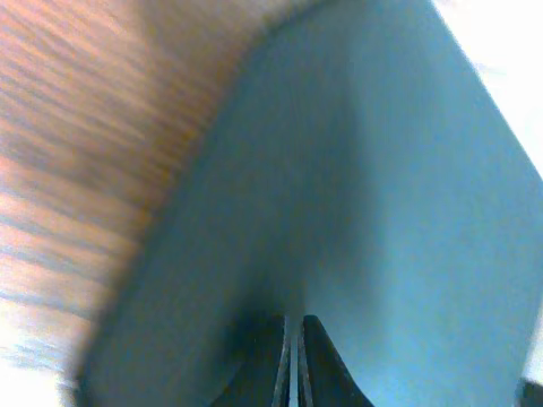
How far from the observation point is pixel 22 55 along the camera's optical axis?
131mm

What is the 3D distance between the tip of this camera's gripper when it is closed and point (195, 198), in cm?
8.5

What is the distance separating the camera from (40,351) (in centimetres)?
14.0

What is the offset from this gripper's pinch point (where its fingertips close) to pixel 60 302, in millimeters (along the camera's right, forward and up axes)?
(-84, 48, -4)

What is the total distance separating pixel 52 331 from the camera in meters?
0.142

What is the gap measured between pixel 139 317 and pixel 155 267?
0.021m

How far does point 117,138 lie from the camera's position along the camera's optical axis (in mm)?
150

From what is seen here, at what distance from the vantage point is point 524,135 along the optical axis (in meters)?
0.366

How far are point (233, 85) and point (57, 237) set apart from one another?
9.9 centimetres

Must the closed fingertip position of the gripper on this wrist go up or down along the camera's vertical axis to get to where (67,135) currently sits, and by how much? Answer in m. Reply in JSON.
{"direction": "up", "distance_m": 0.059}

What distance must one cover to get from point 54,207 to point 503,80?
1.235 feet

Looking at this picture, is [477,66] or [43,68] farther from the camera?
[477,66]

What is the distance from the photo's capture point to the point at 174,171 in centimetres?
16.4

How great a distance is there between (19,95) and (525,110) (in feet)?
1.403

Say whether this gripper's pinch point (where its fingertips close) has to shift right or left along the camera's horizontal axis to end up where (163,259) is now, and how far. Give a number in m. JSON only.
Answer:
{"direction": "left", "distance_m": 0.050}

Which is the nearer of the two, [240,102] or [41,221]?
[41,221]

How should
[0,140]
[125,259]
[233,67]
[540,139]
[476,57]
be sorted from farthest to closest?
[540,139] > [476,57] > [233,67] > [125,259] > [0,140]

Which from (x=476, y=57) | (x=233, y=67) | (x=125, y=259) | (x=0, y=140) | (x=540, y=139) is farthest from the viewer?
(x=540, y=139)

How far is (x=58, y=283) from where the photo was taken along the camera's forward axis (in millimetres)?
142

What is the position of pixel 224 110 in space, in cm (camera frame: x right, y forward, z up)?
(-2.2, 17.3, 4.3)

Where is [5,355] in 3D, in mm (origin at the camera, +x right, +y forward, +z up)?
(-94, 134, -54)

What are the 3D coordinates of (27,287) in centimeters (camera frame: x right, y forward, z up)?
(-8.8, 13.7, -3.0)

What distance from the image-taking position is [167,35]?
15.8 centimetres

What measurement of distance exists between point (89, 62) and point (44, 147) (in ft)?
0.119

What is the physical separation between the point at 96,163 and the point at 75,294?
0.169 feet

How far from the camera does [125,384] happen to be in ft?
0.488

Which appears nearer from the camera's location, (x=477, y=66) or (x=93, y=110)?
(x=93, y=110)
